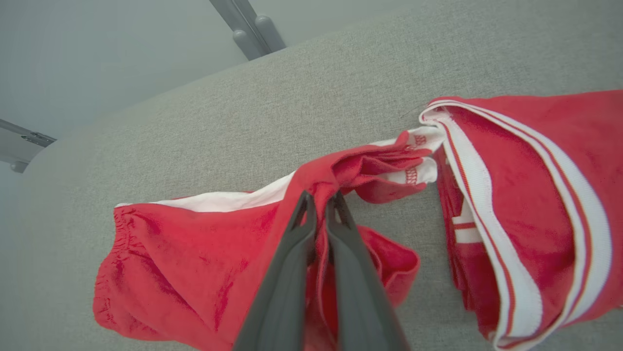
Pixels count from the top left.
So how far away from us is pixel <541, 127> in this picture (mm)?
Roughly 152 mm.
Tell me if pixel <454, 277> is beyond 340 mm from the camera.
No.
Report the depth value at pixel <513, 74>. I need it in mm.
Roughly 196 mm.
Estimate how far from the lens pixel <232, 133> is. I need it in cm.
Roughly 27.5 cm.
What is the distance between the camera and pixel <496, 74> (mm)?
Roughly 201 mm.
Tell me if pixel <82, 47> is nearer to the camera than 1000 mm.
Yes.
